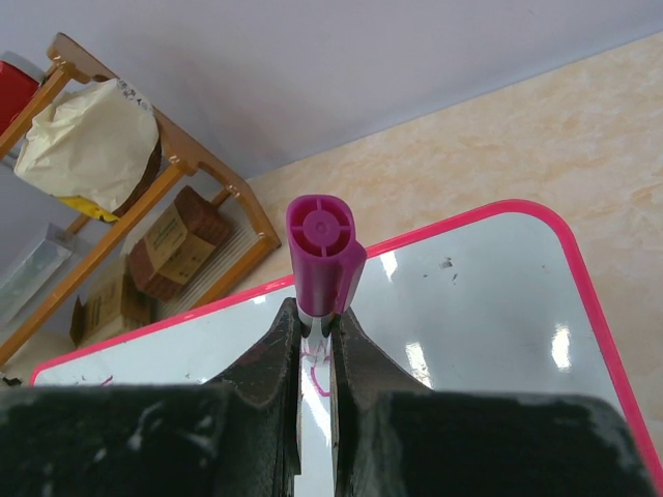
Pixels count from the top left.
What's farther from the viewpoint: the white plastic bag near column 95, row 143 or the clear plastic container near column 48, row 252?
the clear plastic container
